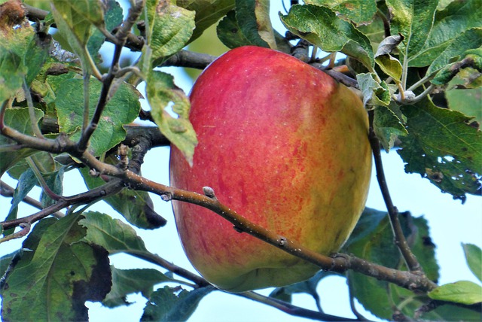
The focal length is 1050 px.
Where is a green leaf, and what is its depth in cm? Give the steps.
Position in the image: (389, 256)
Opposite edges: (385, 213), (388, 319)
Size in pixels = sqrt((388 - 385)**2 + (319 - 213)**2) = 106 px
Real size ~ 4.8 cm
Depth = focal length * real size / size in pixels = 1050 * 4.8 / 106 = 47.5 cm
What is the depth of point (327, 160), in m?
0.359
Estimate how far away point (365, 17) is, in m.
0.363
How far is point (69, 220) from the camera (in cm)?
37.3
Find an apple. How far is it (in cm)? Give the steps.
Position in the image: (271, 165)
Opposite edges: (248, 290), (289, 57)
Size in pixels = sqrt((289 - 248)**2 + (290 - 57)**2) = 237 px
Real size ~ 8.1 cm
Depth = focal length * real size / size in pixels = 1050 * 8.1 / 237 = 35.9 cm
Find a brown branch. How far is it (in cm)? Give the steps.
Position in the image: (279, 239)
Opposite edges: (123, 176), (426, 291)
Size in pixels = sqrt((426 - 123)**2 + (291 - 176)**2) = 324 px
Real size ~ 10.5 cm
Depth = focal length * real size / size in pixels = 1050 * 10.5 / 324 = 34.0 cm
